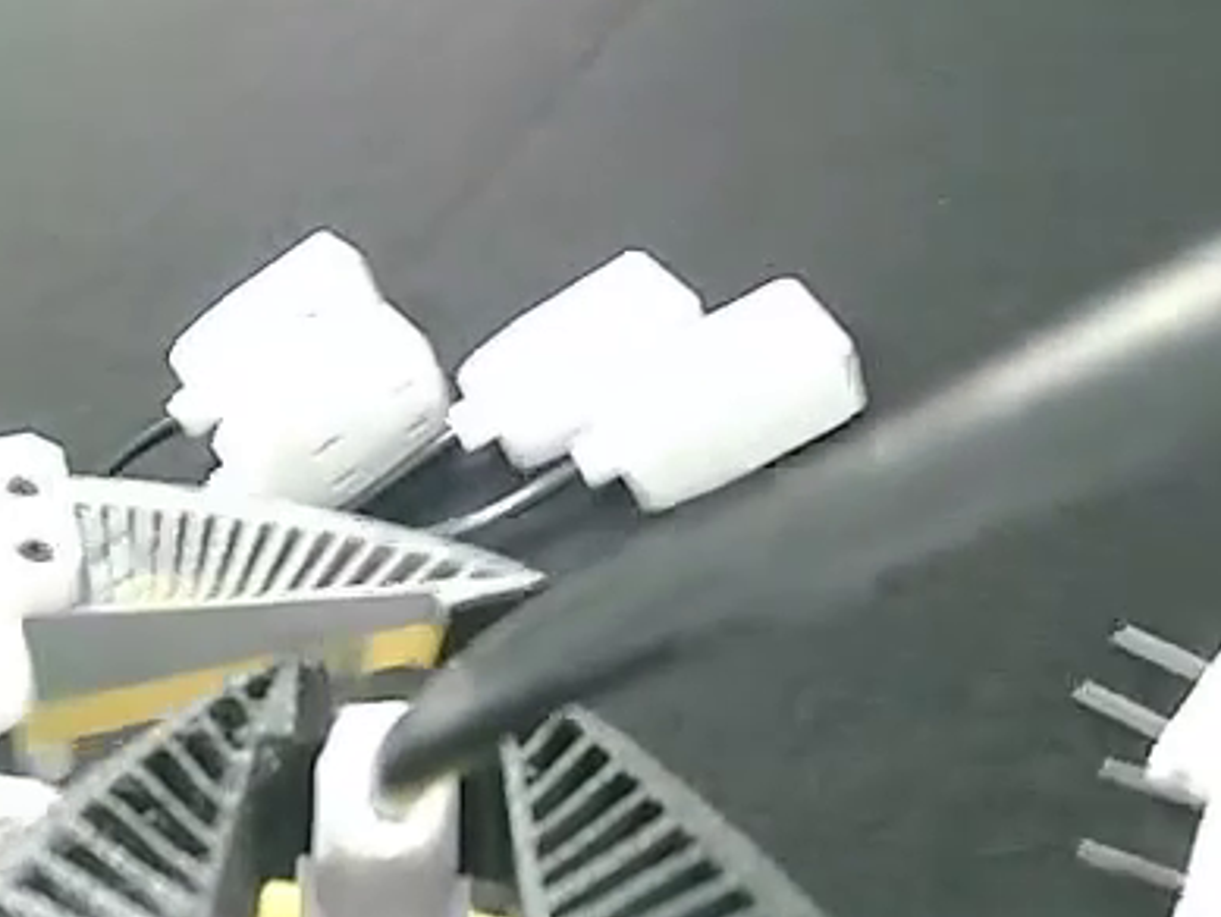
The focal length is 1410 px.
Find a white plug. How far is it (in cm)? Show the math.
Location: (381, 884)
Endpoints: (308, 851), (458, 845)
Size in the image = sqrt((458 - 308)^2 + (851 - 845)^2) = 150 px
Actual size: about 1.3 cm
Distance = focal length * actual size / size in the image = 1410 * 1.3 / 150 = 12.2 cm
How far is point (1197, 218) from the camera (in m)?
0.29
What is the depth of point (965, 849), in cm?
21.9
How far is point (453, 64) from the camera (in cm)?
41.4
